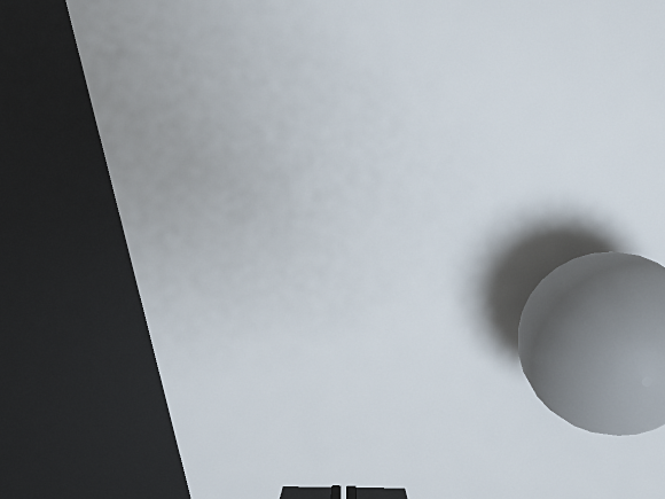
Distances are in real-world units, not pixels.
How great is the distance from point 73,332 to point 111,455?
0.036m

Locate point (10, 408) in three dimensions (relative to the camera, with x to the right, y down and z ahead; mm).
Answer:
(-83, 41, 192)

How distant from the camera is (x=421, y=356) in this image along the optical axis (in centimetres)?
18.5

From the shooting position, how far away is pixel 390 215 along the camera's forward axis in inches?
6.90

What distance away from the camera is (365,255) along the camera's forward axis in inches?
7.01

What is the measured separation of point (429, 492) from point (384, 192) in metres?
0.082

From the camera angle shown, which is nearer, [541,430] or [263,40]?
[263,40]

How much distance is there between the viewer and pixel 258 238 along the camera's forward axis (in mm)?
177

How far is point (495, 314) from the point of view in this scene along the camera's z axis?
18.2 cm

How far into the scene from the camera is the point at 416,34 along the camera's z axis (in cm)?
16.5

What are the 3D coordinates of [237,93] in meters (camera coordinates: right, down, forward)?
(-0.021, -0.035, 0.168)

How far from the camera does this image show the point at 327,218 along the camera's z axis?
17.6cm

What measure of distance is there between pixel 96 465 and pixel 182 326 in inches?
1.87

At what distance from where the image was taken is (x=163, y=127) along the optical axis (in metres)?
0.171

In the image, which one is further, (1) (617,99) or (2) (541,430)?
(2) (541,430)

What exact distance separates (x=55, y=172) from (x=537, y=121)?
113 millimetres
